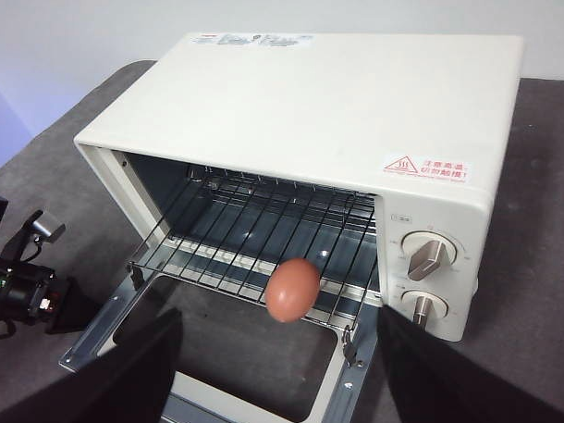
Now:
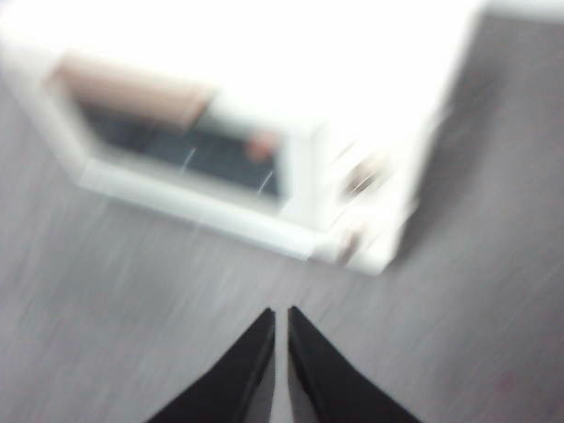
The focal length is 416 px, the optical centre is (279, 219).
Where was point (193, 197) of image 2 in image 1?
[264, 261]
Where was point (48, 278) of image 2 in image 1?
hidden
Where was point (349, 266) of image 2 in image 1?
[424, 332]
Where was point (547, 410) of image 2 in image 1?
out of view
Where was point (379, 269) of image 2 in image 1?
[458, 337]
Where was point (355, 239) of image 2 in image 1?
[431, 306]
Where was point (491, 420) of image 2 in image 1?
out of view
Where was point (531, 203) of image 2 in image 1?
out of view
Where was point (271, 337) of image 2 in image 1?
on the gripper
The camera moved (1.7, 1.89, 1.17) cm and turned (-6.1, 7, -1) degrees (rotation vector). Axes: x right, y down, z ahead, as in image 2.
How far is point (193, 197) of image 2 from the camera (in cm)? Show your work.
Match in image 1: (264, 261)
Lens distortion: small
Without the rotation = (264, 261) rotated by (6.1, -7, 1) degrees = (212, 216)
Disparity in x = 212 - 193 = 19 px
Pixels from centre = 212 - 279 = -67 px
Depth = (focal length * move right - pixels from centre * move ahead) / disparity = (416 * 1.7 - (-67) * 1.17) / 19 = (707.2 - (-78.39)) / 19 = 785.59 / 19 = 41.3 cm
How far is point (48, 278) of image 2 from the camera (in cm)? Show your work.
Match in image 1: hidden, so can't triangulate
Estimated depth ≈ 45.2 cm
